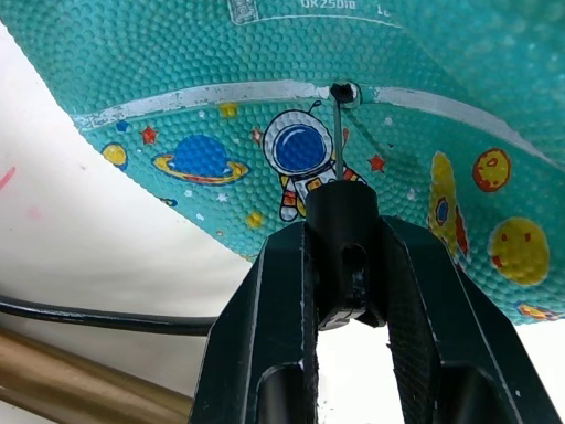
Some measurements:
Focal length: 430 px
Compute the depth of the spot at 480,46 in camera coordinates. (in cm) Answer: Maybe 5.1 cm.
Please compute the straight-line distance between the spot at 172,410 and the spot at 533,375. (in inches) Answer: Close to 6.0 in.
